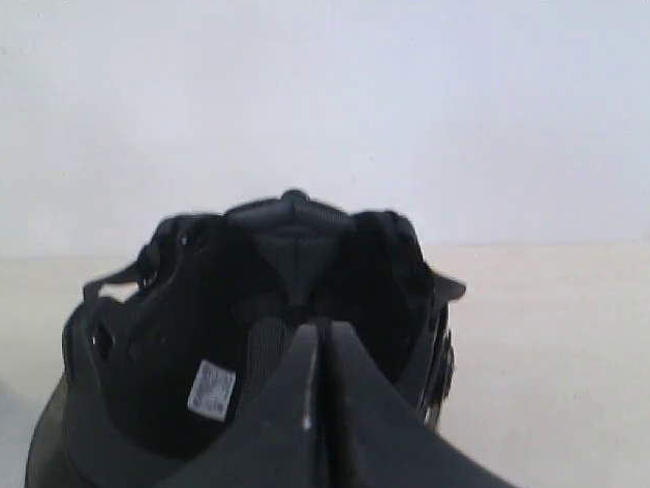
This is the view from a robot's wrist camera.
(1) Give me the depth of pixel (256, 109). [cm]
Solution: 56.3 centimetres.
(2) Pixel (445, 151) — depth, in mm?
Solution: 594 millimetres.
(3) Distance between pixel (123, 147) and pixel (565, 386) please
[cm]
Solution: 50.9 centimetres.
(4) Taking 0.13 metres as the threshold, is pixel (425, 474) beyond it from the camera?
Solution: No.
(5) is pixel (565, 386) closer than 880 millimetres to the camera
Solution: Yes.
